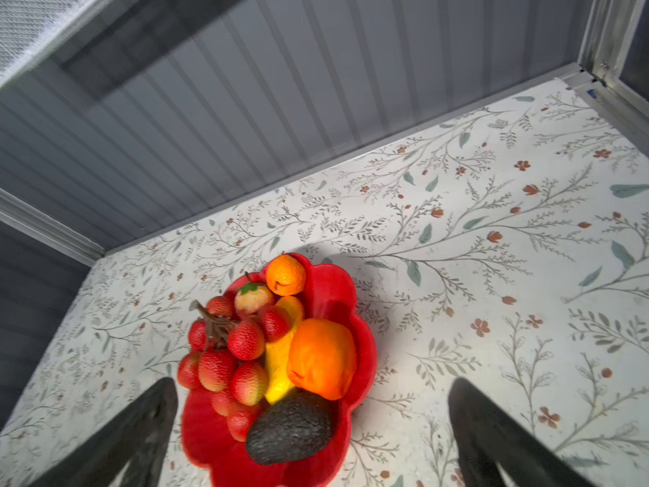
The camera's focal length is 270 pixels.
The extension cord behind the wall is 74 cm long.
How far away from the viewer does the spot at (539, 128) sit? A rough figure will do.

38 centimetres

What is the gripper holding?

Nothing

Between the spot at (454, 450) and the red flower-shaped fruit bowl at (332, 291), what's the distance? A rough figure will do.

18 centimetres

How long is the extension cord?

74 cm

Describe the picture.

A scalloped container filled with assorted fruit, possibly artificial, sits on a white surface with a floral pattern beside a grey ridged wall, with blurry dark gripper fingers in the foreground.

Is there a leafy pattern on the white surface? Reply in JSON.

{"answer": "yes"}

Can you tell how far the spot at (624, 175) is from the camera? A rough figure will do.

31 centimetres

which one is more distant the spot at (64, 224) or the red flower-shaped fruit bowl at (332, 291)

The spot at (64, 224)

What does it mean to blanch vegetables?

Boil briefly, then cool in ice water

